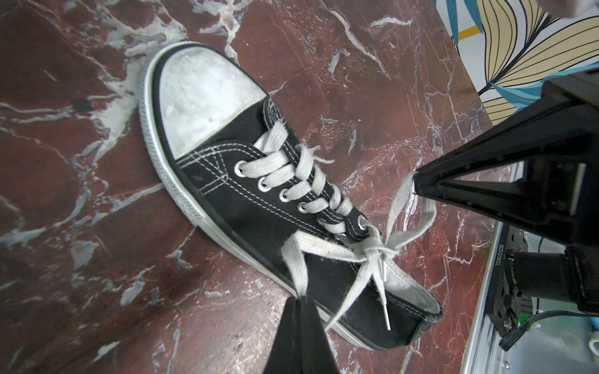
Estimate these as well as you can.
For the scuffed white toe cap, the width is 5.3 cm.
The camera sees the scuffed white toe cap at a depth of 12.0 cm.
